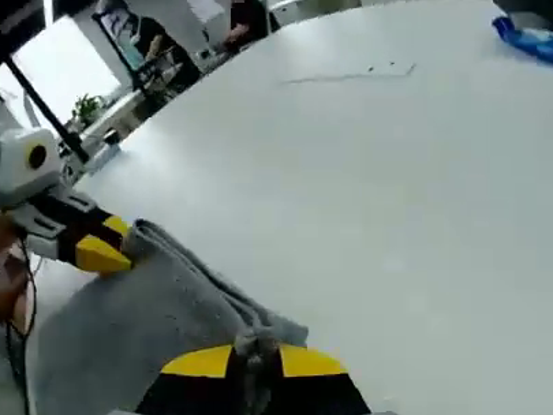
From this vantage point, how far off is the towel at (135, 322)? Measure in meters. 0.182m, roughly.
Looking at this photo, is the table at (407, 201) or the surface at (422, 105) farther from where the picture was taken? The surface at (422, 105), it's more distant.
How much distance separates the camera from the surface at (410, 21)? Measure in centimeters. Around 48.5cm.
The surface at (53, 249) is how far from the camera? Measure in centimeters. It's about 18.1cm away.
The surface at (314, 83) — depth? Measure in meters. That's 0.405m.
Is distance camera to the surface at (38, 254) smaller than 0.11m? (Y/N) N
